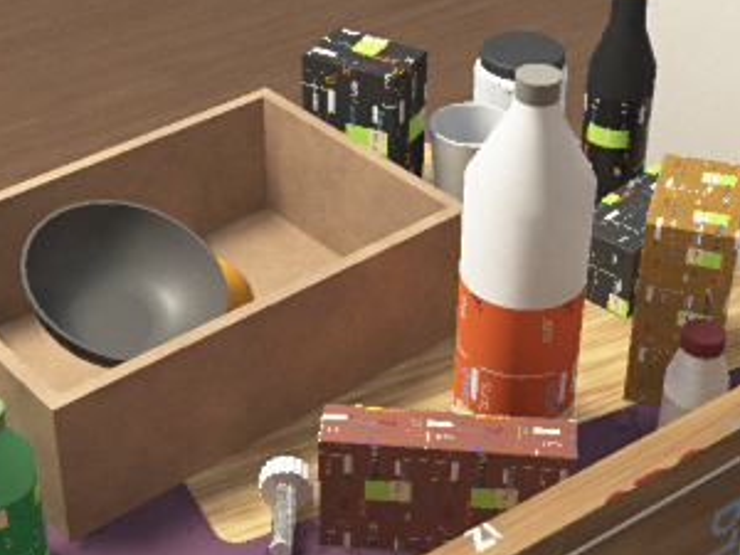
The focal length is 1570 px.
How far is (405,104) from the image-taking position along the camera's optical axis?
135.0 centimetres

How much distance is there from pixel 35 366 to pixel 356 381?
257 mm

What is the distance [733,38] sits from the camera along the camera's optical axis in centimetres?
163.3

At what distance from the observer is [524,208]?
1.018 metres

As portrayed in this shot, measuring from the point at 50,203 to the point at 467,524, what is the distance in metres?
0.444

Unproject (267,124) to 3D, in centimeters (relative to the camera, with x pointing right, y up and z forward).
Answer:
(-9.1, 13.6, 138.8)

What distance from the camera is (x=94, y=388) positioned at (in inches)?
41.09

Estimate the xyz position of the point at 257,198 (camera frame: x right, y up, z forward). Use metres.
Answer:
(-0.103, 0.072, 1.430)

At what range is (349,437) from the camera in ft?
3.420

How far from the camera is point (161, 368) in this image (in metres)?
1.076

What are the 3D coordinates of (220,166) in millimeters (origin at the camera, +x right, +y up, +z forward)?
(-132, 98, 1379)

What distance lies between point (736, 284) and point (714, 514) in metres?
0.676

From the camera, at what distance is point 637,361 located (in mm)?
1203

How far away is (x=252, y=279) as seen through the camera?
4.427 feet

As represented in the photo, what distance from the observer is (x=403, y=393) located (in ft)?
4.042
